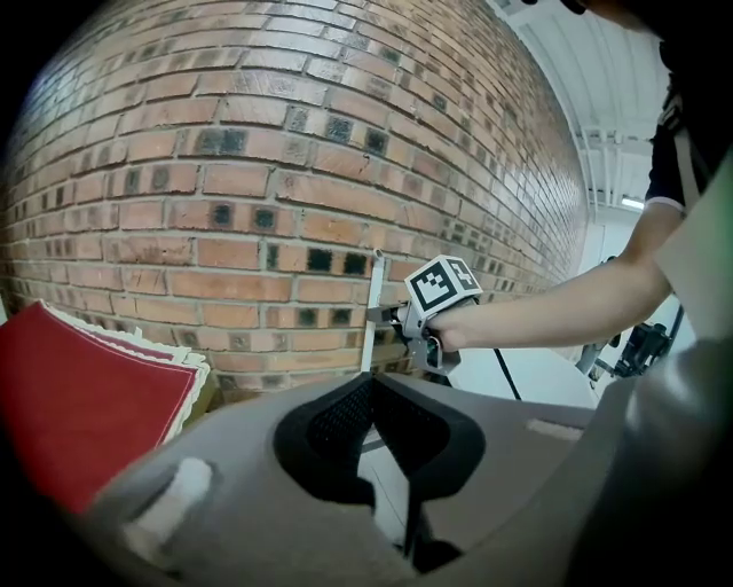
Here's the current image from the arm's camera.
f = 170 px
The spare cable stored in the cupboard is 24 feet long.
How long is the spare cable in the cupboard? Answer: 24 feet
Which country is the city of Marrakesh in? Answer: Marrakesh is in Morocco.
What depth would a depth sensor at the camera report for point (440, 244)? Answer: 40.8cm
The point near (376, 287) — depth? Answer: 37.6cm
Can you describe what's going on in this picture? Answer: A wide-angle view from a gripper shows a person reaching out beside a brick wall, holding a device with a black-and-white marker cube on it, with a red lace-edged cloth off to the left.
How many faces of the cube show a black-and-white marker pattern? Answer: Two faces of the cube show a marker pattern.
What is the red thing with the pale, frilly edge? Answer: It is a cloth with a lace trim.
